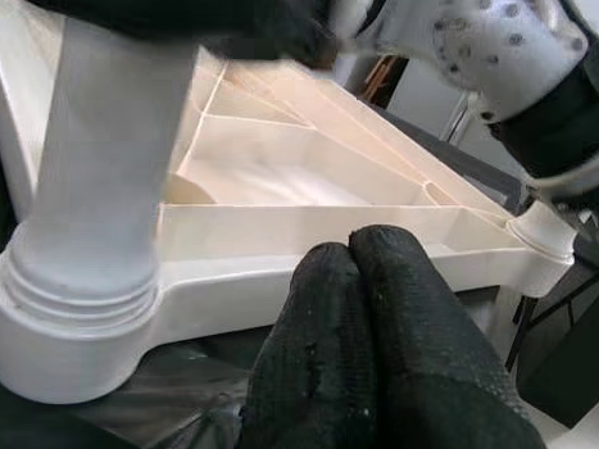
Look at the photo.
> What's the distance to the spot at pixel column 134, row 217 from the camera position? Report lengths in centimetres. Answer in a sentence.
The estimated depth of the spot at pixel column 134, row 217 from the camera is 16.1 cm.
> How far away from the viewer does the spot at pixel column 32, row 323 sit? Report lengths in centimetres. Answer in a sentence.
The spot at pixel column 32, row 323 is at a depth of 16.9 cm.
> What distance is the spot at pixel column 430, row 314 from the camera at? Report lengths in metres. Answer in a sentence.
In camera coordinates, the spot at pixel column 430, row 314 has a depth of 0.069 m.
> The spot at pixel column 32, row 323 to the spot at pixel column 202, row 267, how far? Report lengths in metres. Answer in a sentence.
The 3D distance between the spot at pixel column 32, row 323 and the spot at pixel column 202, row 267 comes to 0.066 m.
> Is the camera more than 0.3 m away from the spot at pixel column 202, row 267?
No.
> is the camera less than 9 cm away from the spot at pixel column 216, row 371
No.
